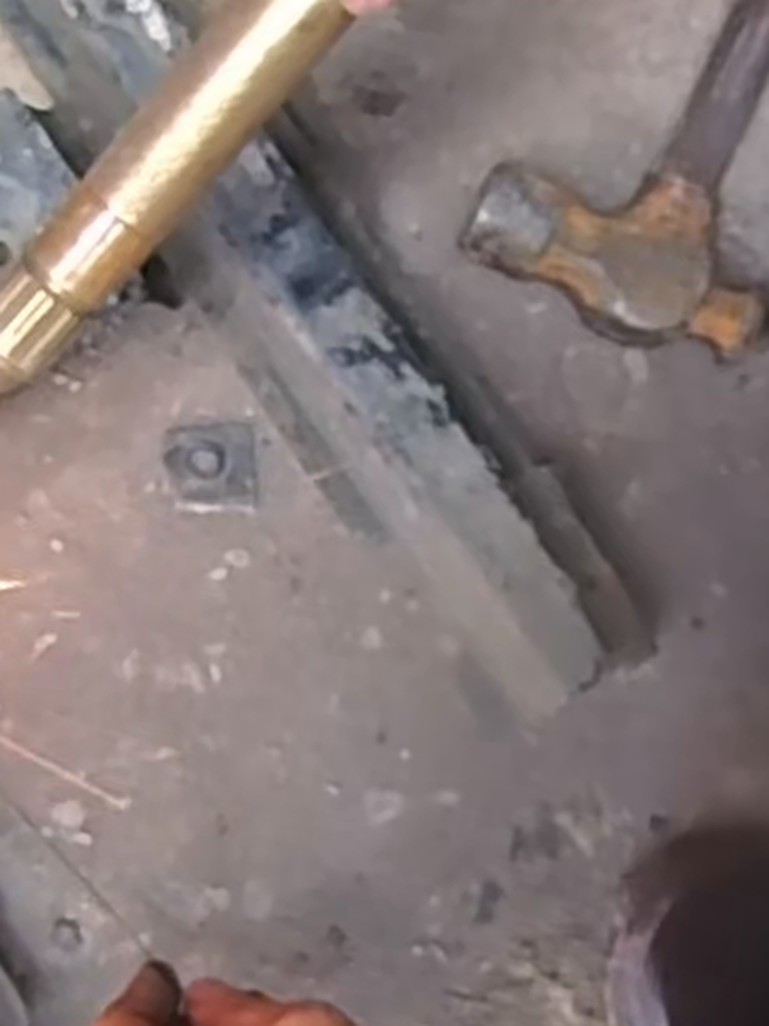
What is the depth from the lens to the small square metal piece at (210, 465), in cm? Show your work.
Edge pixels: (161, 465), (259, 465)
Physical size parallel to the image plane ≈ 3.7 cm
Apparent size = 259 - 161 = 98 px
Focal length ≈ 1470 px
Distance = focal length · physical size / apparent size = 1470 · 3.7 / 98 = 55.5 cm
